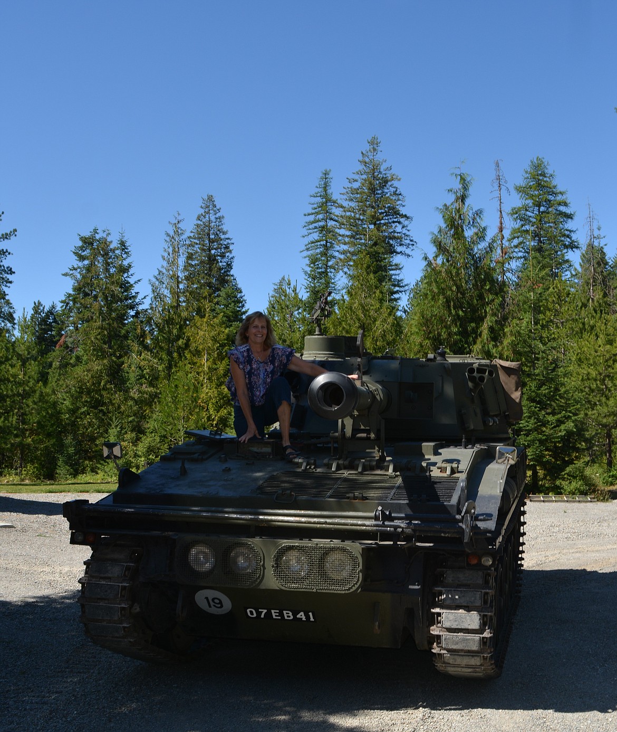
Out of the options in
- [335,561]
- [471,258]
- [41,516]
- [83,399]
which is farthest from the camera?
[83,399]

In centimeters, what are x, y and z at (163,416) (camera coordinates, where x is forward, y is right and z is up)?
(2459, -433, -152)

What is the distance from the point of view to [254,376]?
763cm

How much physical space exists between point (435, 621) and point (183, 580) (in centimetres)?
187

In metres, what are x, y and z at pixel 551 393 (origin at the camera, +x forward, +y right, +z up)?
(23.64, 7.00, -0.80)

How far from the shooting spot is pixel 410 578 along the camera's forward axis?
594 cm

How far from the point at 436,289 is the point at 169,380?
31.5ft

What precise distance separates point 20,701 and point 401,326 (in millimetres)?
21650

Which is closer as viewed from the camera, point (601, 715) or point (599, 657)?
point (601, 715)

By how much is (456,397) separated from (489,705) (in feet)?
10.7

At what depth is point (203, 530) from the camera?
6.38m

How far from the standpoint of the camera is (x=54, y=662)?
7176 mm

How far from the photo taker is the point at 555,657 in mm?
7375

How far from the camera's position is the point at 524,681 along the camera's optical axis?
6.71 meters

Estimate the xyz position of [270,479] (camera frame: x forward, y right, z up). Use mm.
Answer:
(6707, -312, -925)

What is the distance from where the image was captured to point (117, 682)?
669 cm

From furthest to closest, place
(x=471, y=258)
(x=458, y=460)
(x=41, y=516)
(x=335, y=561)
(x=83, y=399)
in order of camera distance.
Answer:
1. (x=83, y=399)
2. (x=471, y=258)
3. (x=41, y=516)
4. (x=458, y=460)
5. (x=335, y=561)

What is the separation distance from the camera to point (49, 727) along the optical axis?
563 cm

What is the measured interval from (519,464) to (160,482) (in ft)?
13.0

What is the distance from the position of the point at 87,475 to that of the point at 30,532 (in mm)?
21492

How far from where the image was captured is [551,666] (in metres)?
7.11

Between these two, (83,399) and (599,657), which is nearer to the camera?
(599,657)

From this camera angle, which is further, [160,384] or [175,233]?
[175,233]
